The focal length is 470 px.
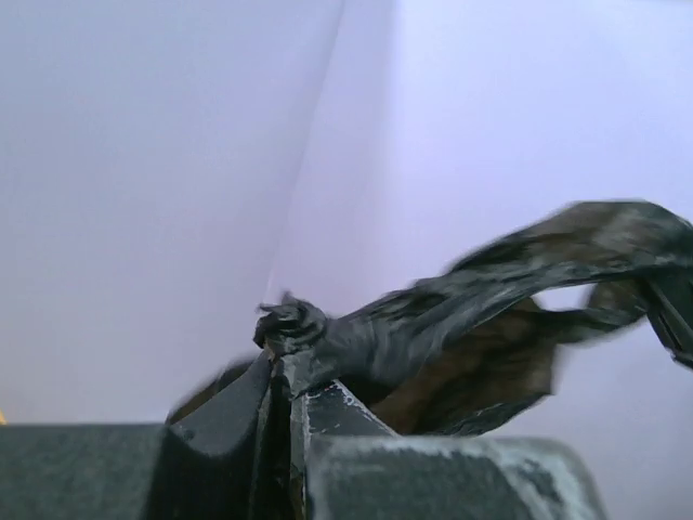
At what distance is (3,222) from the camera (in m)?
0.563

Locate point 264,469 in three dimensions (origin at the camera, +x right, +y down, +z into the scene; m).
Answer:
(-0.016, 0.040, 0.087)

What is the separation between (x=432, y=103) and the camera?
0.804 m

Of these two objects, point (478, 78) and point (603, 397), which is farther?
point (478, 78)

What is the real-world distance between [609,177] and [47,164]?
764 millimetres

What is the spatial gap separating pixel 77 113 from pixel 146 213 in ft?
0.614

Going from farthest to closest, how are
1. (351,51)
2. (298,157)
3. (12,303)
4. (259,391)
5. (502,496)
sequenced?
(298,157) → (351,51) → (12,303) → (259,391) → (502,496)

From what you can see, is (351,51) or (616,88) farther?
(351,51)

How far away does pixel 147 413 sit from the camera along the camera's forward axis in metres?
0.912

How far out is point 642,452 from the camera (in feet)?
2.216

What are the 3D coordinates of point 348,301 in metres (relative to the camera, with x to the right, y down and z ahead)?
(0.002, 0.084, 0.938)

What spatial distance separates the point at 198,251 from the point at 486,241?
509 mm

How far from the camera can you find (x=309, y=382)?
0.104 metres

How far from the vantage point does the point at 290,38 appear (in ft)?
2.697

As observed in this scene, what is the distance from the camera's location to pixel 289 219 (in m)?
1.010

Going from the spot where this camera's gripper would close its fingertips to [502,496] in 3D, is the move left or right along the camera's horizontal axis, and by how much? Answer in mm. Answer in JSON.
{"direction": "right", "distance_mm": 27}

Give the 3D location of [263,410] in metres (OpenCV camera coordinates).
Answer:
(-0.016, 0.029, 0.090)

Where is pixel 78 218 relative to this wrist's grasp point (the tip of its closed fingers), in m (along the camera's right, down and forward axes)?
(-0.367, -0.085, 0.493)

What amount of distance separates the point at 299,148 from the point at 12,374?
25.19 inches

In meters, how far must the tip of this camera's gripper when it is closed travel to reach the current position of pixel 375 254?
0.750

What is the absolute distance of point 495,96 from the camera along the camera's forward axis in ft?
2.448

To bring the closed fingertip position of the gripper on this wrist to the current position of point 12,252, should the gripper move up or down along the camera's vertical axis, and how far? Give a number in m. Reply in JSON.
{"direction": "up", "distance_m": 0.035}

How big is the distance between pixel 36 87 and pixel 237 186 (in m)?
0.375

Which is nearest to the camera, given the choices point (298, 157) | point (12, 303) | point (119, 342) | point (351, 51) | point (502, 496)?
point (502, 496)

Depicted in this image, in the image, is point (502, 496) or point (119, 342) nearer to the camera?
point (502, 496)

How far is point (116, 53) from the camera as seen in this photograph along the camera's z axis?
1.965 ft

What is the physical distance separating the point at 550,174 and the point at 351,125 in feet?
1.223
